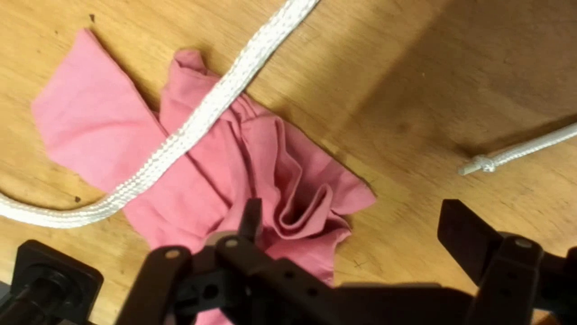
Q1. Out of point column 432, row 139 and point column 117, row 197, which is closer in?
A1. point column 432, row 139

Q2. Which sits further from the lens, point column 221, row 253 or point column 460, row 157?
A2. point column 460, row 157

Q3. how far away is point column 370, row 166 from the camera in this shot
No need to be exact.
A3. approximately 22 centimeters

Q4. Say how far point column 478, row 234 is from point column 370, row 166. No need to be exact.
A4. approximately 10 centimeters

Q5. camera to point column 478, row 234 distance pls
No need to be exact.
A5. approximately 13 centimeters

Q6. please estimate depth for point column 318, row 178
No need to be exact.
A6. approximately 22 centimeters

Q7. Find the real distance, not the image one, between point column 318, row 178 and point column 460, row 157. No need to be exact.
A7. approximately 9 centimeters

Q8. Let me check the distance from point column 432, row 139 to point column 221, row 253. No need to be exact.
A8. approximately 15 centimeters

